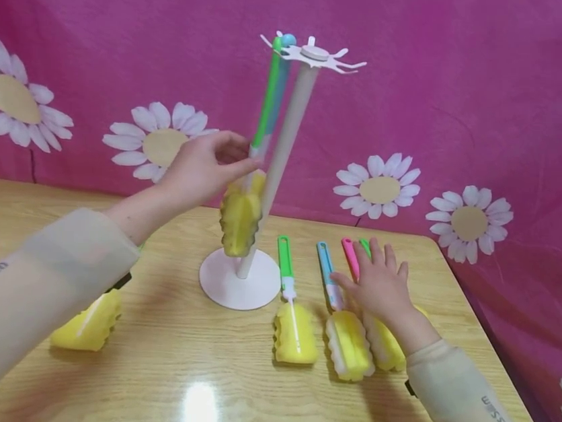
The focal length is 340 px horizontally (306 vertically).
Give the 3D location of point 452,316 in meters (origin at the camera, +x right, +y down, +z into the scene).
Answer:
(0.311, 0.211, 0.608)

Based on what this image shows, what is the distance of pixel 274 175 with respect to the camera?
0.41 meters

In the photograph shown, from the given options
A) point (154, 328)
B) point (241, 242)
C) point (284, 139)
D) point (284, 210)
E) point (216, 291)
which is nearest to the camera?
point (284, 139)

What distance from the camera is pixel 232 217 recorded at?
0.40 m

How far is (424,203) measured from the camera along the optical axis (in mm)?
706

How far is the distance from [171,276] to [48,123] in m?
0.31

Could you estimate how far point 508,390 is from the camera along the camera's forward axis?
527 millimetres

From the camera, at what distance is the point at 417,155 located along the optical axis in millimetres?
613

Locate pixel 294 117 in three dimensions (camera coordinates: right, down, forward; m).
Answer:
(0.014, -0.109, 0.352)

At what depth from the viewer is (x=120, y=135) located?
1.714ft

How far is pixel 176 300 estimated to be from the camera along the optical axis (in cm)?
51.6

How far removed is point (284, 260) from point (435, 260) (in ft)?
1.12

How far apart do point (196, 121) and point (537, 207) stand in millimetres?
578

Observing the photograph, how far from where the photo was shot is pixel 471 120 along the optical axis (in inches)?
22.06

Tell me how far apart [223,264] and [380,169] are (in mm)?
336

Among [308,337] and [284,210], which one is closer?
[308,337]

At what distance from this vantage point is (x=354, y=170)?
0.62m

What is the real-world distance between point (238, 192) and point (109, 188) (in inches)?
13.68

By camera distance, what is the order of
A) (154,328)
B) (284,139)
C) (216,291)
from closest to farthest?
(284,139)
(154,328)
(216,291)

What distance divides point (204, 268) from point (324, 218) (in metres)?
0.28

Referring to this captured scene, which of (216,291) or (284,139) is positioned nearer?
(284,139)

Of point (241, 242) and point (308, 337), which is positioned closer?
point (241, 242)

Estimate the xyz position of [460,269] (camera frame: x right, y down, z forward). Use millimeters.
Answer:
(368, 132, 685)
